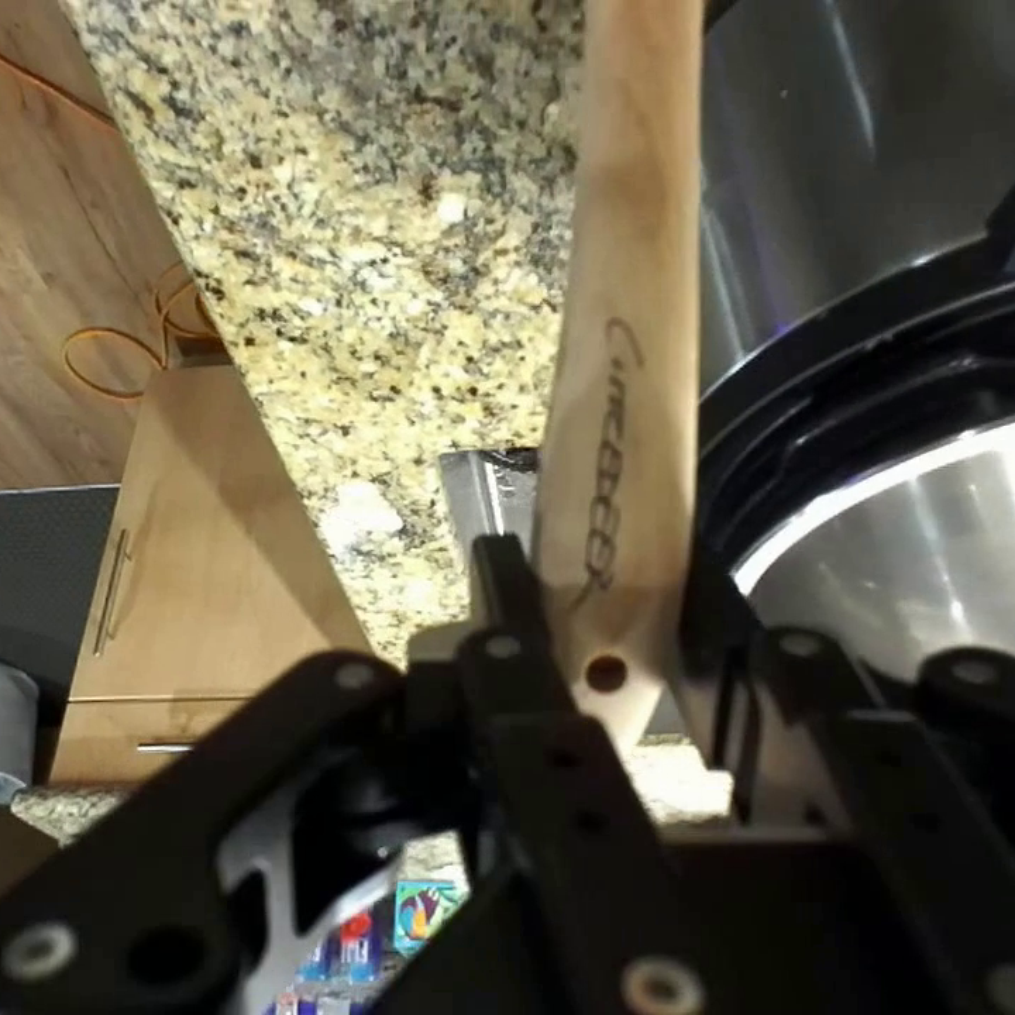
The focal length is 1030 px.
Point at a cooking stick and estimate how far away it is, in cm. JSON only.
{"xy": [616, 448], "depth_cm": 14.7}
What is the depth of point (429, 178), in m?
0.447
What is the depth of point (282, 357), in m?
0.552
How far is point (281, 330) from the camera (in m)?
0.535
